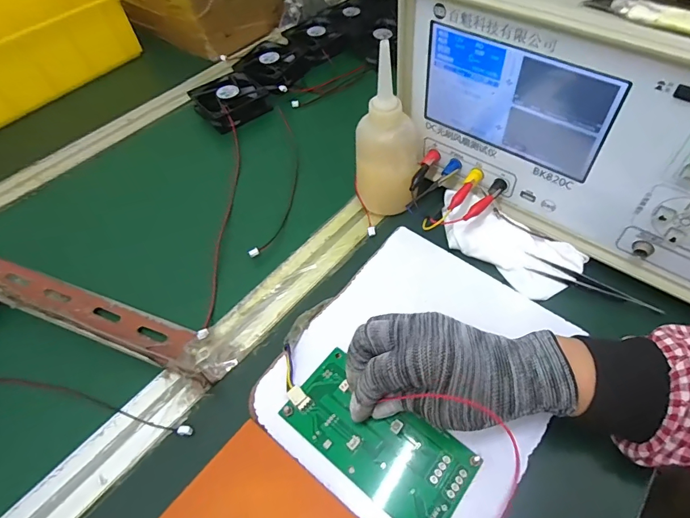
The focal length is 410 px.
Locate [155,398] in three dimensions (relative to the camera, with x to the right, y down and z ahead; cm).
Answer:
(-14.8, 11.1, 34.5)

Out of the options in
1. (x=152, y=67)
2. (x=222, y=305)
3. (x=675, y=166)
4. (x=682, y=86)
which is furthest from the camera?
(x=152, y=67)

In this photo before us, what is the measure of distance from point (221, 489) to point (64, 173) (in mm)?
426

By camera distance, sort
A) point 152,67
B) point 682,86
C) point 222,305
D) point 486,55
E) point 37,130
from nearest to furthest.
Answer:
point 682,86, point 486,55, point 222,305, point 37,130, point 152,67

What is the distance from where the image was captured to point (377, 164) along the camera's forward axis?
0.39 m

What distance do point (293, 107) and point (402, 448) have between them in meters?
0.45

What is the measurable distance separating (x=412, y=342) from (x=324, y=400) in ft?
0.31

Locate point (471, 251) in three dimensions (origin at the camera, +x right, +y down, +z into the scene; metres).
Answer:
(0.122, -0.007, 0.384)

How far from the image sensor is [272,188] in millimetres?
478

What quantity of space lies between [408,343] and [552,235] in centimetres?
21.0

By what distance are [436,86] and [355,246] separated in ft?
0.55

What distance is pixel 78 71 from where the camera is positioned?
60.8 centimetres

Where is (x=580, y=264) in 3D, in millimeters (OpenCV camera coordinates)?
(216, 5, 356)

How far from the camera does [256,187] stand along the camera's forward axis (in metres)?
0.48

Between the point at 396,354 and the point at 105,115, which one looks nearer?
the point at 396,354

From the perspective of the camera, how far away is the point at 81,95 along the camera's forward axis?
2.052 feet

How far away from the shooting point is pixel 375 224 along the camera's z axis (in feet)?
1.37

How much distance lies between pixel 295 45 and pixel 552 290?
0.50 m

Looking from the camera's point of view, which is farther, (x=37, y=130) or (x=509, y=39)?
(x=37, y=130)

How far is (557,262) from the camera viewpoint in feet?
1.20

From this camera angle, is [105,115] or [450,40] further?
[105,115]

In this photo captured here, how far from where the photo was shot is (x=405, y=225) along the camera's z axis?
0.41m

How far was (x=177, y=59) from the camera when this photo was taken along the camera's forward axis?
2.286 ft
